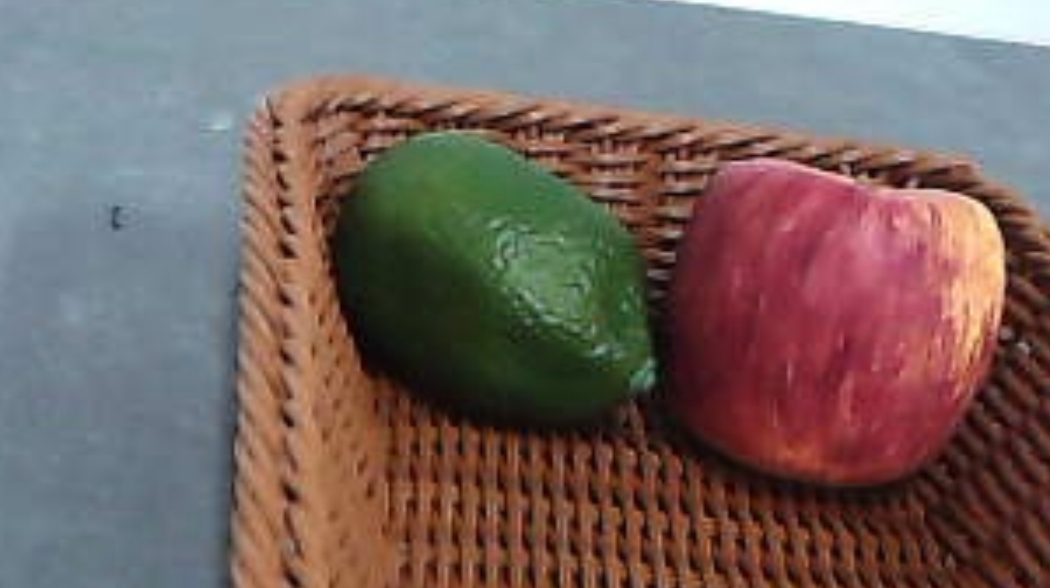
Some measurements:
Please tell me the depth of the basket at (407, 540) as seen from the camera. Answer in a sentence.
From the viewpoint of this photo, the basket at (407, 540) is 13.3 in away.
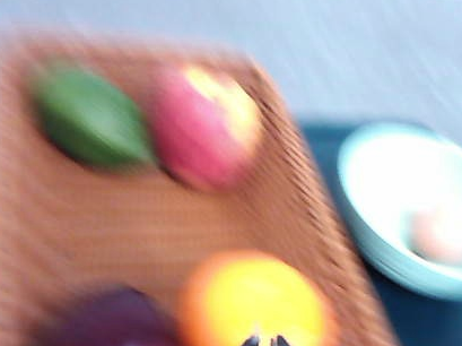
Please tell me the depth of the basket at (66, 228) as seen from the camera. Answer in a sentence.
From the viewpoint of this photo, the basket at (66, 228) is 12.8 in away.
